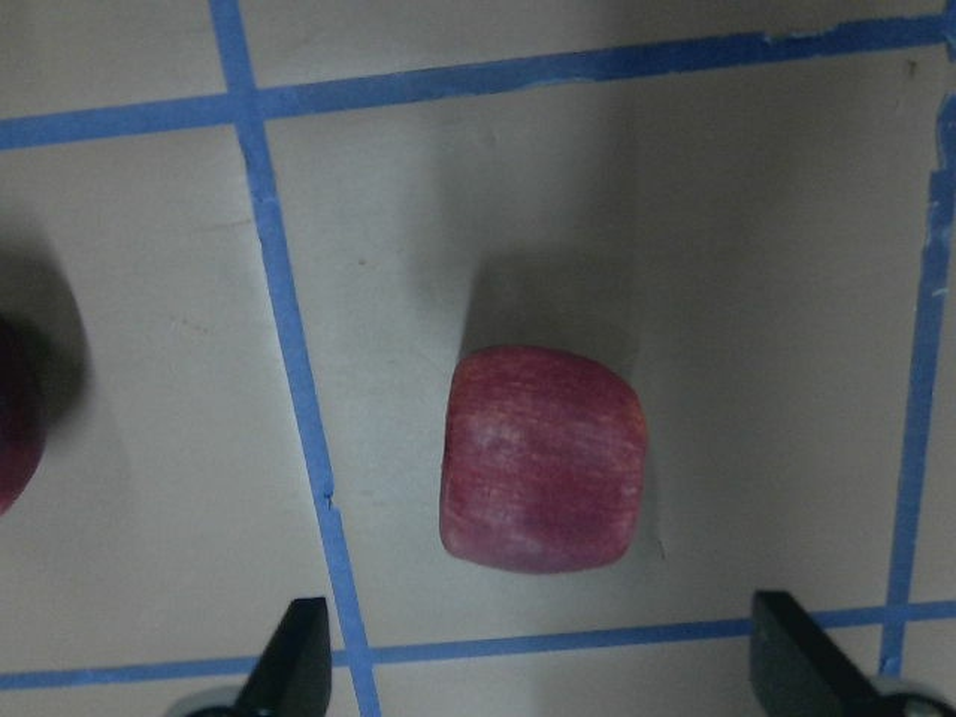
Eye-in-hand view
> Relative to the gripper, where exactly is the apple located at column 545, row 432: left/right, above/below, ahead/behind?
right 0.007m / up 0.030m / forward 0.055m
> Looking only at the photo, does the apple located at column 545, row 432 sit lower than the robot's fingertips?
no
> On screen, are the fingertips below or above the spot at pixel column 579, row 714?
above
